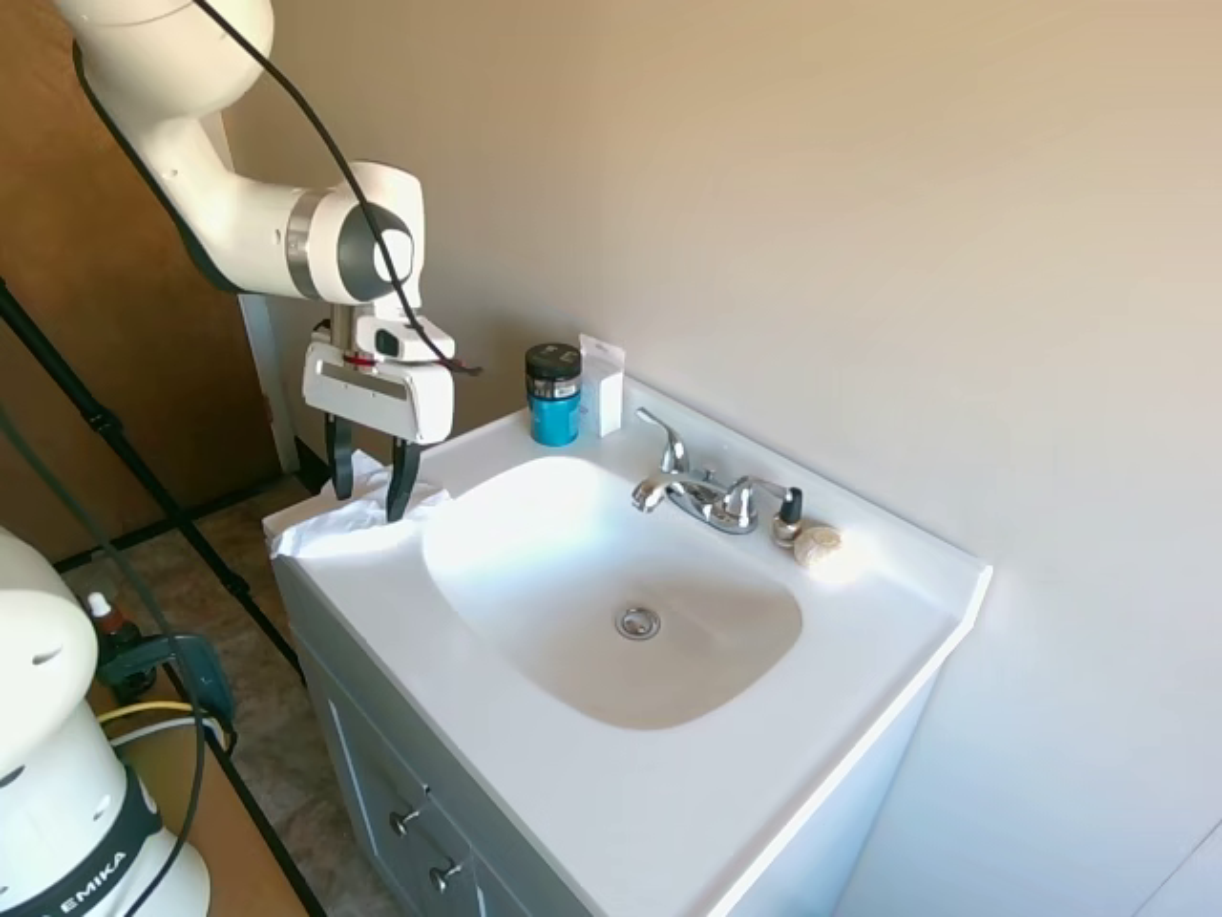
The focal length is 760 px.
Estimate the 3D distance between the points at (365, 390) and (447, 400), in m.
0.09
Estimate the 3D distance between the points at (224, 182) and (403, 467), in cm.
29.8
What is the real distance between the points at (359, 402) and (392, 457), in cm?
6.7
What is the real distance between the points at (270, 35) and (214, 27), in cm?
4.6
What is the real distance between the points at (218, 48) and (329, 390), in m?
0.41
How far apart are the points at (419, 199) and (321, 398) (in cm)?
23.8
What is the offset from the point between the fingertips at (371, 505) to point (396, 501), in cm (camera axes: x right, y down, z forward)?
3.8, -0.6, -3.9
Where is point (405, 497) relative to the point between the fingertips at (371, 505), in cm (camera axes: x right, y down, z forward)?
4.5, -1.0, -3.0
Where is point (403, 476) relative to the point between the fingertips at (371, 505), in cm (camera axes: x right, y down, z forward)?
4.8, -3.2, -4.5
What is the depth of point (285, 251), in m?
0.63
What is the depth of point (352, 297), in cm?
64.8
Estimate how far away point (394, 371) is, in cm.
72.3
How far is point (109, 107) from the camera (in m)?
0.50
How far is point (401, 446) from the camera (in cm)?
75.8
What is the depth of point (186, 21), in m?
0.41
